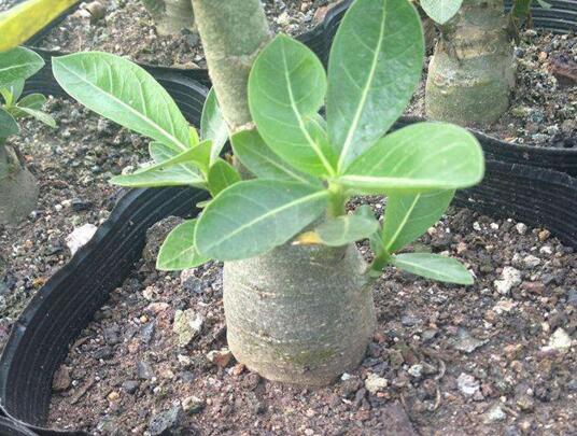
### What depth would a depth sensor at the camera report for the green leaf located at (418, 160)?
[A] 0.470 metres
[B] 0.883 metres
A

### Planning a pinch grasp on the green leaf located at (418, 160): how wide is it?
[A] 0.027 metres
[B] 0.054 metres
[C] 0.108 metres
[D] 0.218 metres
A

